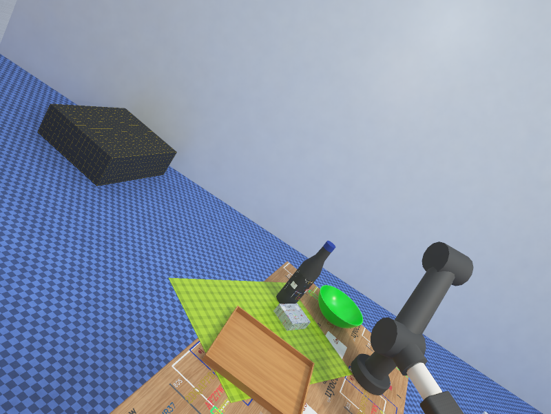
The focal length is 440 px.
Question: Who's closer to the camera, the bottle at (304,276) or the tray at (261,364)?
Answer: The tray.

Question: Please report the distance between the lens and the bowl at (339,308). In m, please.
Answer: 1.46m.

Question: Identify whichever of the box at (291,317) and the point at (389,327) lies farther from the camera.
Answer: The box at (291,317).

Question: Next: the point at (306,323) or the point at (357,313), which is closer to the camera?
Answer: The point at (306,323).

Question: How much farther into the scene does the point at (324,292) lie than the point at (417,357), in m?
Answer: 0.43m.

Question: What is the true 3D distance from the bowl at (339,308) to the box at (291,317), in m?
Answer: 0.30m.

Question: Is the point at (229,335) more than 2m from where the picture was taken? Answer yes or no.
Answer: No.

